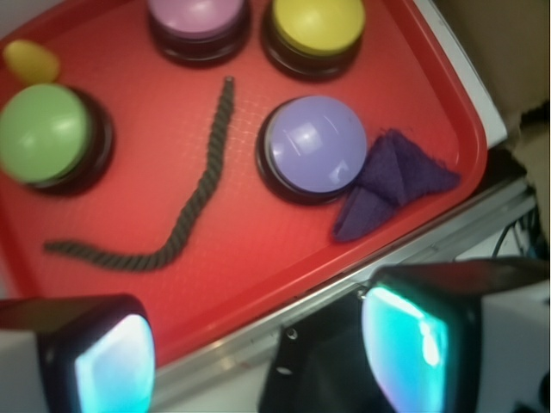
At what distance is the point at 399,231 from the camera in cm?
22.8

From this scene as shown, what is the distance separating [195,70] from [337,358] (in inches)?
9.71

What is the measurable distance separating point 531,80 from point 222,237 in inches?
12.26

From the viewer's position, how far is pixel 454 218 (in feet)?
0.770

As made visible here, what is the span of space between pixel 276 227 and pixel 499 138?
0.238 meters

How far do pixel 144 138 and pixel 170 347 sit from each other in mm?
165

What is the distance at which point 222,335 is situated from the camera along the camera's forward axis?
0.215 metres

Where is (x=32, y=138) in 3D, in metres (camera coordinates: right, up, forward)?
(-0.161, 0.051, 0.187)

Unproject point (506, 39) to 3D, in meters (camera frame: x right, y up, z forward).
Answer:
(0.224, 0.157, 0.227)

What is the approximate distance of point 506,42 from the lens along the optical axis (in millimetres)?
229

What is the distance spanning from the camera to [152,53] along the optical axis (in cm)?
23.3

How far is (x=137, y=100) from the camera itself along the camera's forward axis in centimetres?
23.0

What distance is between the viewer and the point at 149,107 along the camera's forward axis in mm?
230

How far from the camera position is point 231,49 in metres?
0.229

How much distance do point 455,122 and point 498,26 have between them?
0.325 feet

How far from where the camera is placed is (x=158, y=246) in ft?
0.733

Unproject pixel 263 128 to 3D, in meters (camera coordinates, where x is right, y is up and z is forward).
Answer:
(0.001, 0.062, 0.214)

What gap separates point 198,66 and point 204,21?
1.52 inches
